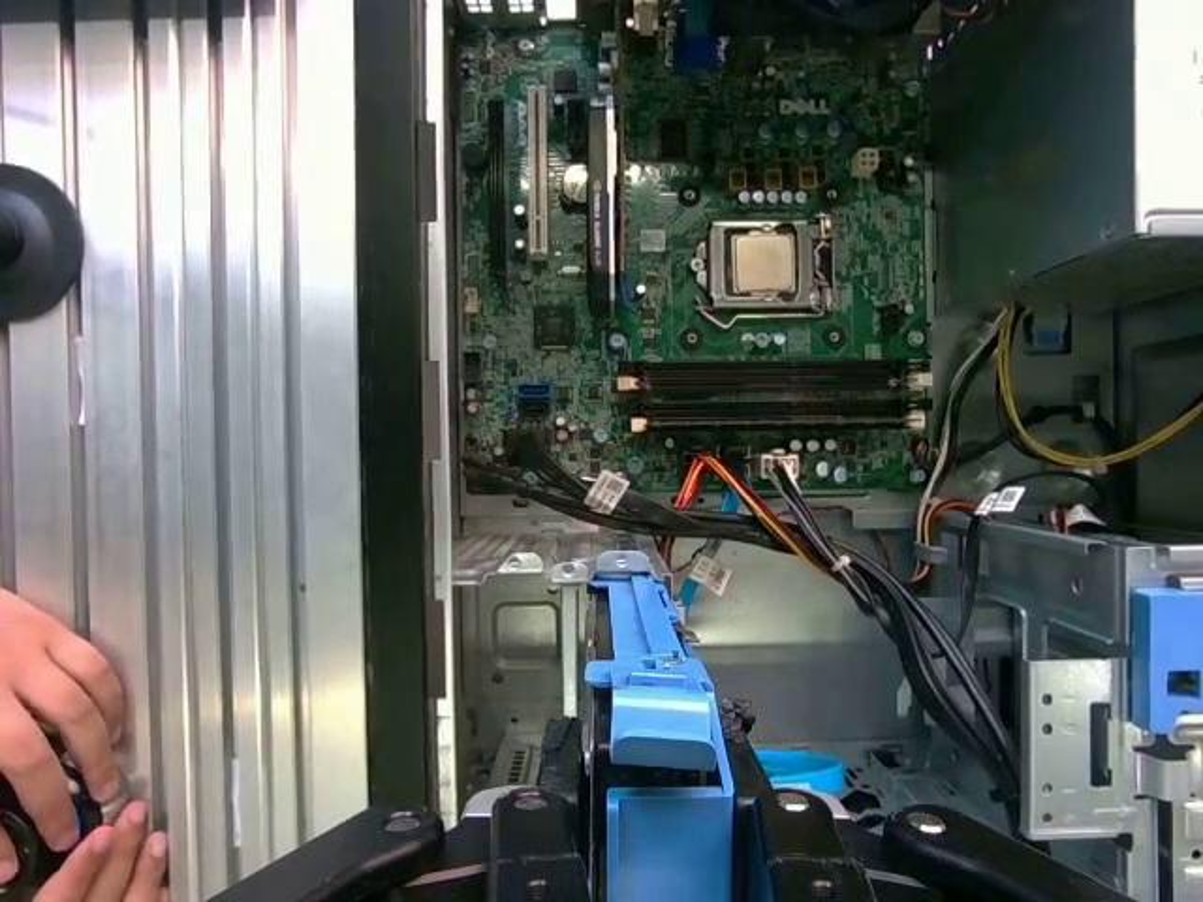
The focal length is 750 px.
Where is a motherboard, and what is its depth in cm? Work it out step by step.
Location: (696, 215)
Edges: (461, 259), (925, 259)
Apparent span = 925 - 461 = 464 px
True span ≈ 24.3 cm
Distance = focal length * true span / apparent span = 750 * 24.3 / 464 = 39.3 cm
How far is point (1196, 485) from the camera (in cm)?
34.5
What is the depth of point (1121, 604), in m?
0.250
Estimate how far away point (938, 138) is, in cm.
39.2
